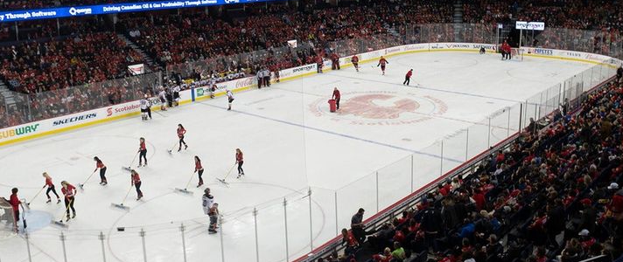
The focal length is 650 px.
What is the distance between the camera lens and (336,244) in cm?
1508

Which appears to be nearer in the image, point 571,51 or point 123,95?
point 123,95

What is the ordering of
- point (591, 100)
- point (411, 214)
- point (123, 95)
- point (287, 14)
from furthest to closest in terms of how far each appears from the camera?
point (287, 14)
point (123, 95)
point (591, 100)
point (411, 214)

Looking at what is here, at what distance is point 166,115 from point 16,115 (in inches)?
263

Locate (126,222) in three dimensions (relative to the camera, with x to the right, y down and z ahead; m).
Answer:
(-4.94, 2.45, 17.62)

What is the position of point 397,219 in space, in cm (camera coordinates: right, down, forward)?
(199, 205, 1489)

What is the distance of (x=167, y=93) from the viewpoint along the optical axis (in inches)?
1278

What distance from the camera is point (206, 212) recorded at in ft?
55.5

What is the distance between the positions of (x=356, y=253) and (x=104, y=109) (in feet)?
64.0

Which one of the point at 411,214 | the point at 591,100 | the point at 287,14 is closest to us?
the point at 411,214

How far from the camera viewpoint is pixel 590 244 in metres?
9.45

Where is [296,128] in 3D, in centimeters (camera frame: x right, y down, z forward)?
(-64, -9, 2764)

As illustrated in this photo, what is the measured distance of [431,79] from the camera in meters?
38.3

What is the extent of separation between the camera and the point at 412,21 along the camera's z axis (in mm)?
54857

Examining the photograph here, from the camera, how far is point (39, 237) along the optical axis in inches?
629

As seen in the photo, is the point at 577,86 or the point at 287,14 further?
the point at 287,14

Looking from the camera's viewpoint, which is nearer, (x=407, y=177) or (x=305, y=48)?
(x=407, y=177)

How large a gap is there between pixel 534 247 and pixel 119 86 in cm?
2354

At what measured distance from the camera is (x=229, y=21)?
48.0 metres

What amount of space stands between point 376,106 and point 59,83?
48.9 feet

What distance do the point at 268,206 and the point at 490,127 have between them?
9.75 m

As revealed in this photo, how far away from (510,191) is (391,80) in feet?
79.4

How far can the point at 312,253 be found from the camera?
48.7ft
